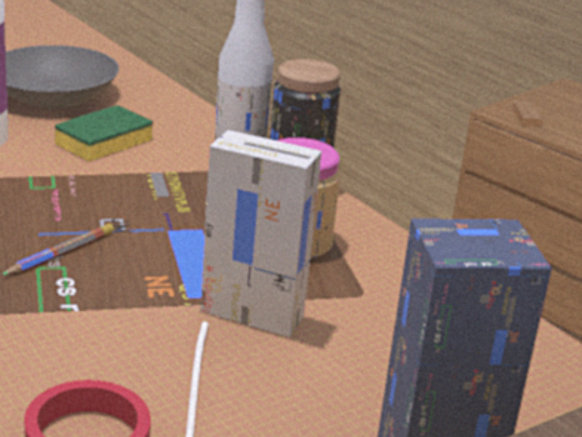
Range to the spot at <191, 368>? That's 36.5 inches.
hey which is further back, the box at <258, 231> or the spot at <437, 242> The box at <258, 231> is further away.
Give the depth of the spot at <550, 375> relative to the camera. I'd estimate 38.3 inches.
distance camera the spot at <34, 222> The depth is 44.3 inches.
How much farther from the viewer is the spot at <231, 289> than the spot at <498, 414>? My estimate is 7.9 inches.
